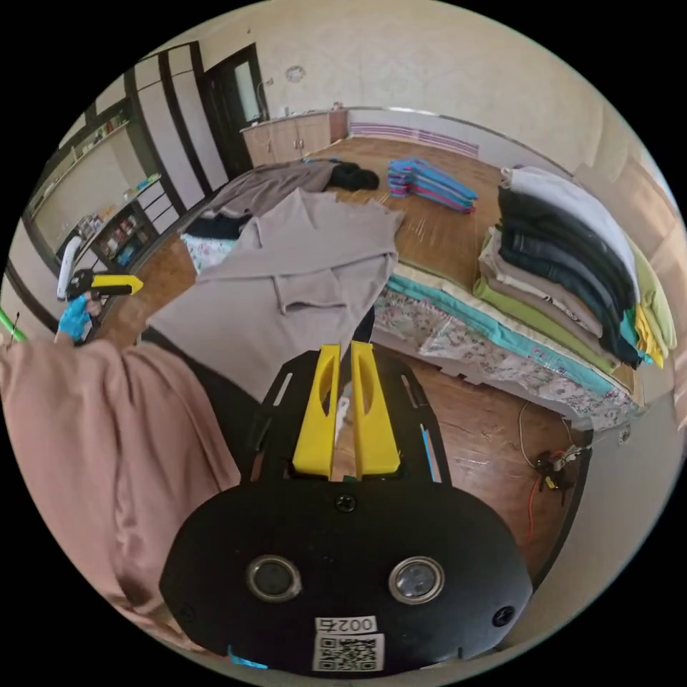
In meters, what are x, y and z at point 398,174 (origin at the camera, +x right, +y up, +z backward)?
(0.348, 1.120, -0.980)

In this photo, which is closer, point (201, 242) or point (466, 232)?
point (466, 232)

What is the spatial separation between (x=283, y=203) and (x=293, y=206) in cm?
6.6

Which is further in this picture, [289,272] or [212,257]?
[212,257]

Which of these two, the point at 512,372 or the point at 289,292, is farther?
the point at 512,372

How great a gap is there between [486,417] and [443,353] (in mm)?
938

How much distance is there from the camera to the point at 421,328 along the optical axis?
1048 mm

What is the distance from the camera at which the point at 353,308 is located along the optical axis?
26.01 inches

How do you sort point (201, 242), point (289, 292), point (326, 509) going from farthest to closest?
point (201, 242), point (289, 292), point (326, 509)

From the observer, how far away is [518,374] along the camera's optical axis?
0.929 m

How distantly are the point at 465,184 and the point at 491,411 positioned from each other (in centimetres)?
214.0

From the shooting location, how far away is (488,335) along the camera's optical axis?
0.782m

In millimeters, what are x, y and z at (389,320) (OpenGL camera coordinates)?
(261, 155, -1150)

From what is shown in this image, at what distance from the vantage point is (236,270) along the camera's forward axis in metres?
0.738

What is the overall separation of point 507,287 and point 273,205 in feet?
4.313

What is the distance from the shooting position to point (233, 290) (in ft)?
2.215

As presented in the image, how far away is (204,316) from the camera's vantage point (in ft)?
1.975

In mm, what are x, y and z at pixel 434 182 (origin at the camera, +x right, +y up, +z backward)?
(581, 1076, -968)

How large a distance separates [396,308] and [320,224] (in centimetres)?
59.8

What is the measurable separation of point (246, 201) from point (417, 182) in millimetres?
1213

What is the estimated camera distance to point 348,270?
0.776 m

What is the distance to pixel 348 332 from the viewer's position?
0.594m

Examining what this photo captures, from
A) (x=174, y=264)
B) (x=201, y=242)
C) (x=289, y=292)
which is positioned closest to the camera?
(x=289, y=292)
